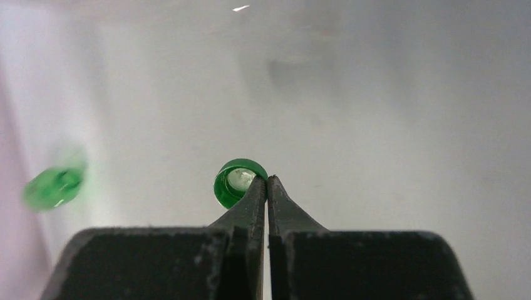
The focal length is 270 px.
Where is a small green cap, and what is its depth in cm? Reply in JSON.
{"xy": [52, 189], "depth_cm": 40.0}
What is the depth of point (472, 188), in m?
0.15
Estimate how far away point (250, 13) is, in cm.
21.2
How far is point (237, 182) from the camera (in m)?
0.15
